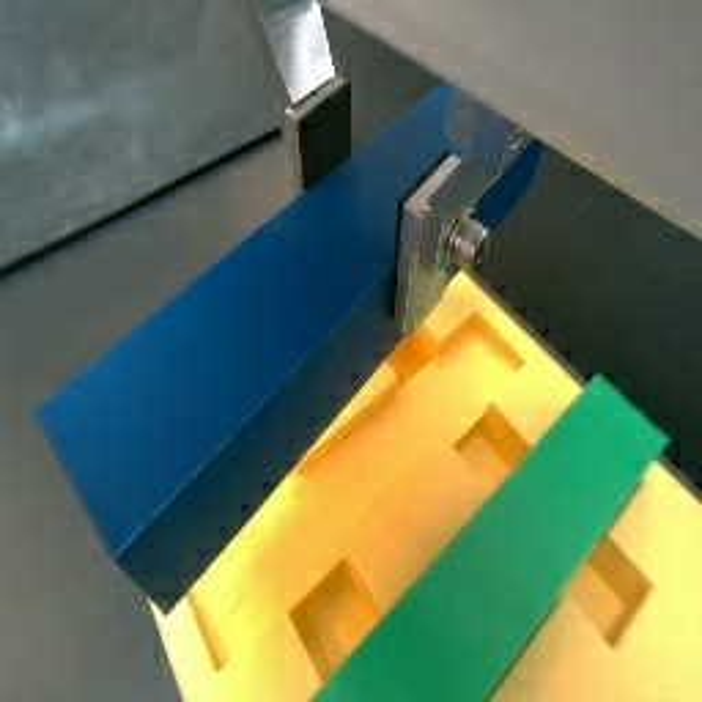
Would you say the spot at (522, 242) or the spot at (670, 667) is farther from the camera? The spot at (522, 242)
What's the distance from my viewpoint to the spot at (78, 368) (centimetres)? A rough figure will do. Roughly 32 centimeters
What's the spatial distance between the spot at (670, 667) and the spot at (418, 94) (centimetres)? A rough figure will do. Roughly 34 centimeters
